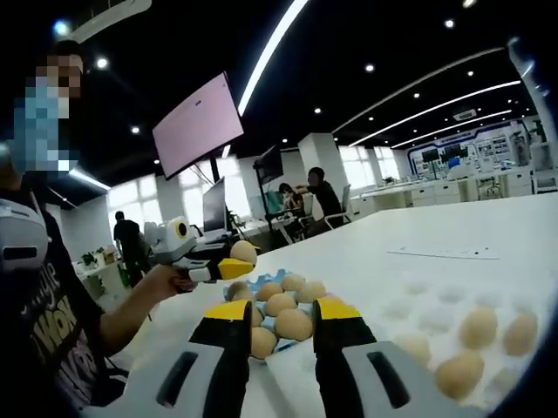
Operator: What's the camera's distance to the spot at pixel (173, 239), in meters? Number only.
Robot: 0.261
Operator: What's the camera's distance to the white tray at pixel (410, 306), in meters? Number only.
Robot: 0.149
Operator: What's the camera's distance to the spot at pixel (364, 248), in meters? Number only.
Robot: 0.486
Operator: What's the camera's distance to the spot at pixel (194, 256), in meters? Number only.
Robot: 0.300
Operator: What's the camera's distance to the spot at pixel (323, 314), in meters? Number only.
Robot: 0.091
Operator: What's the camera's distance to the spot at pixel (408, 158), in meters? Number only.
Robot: 5.631
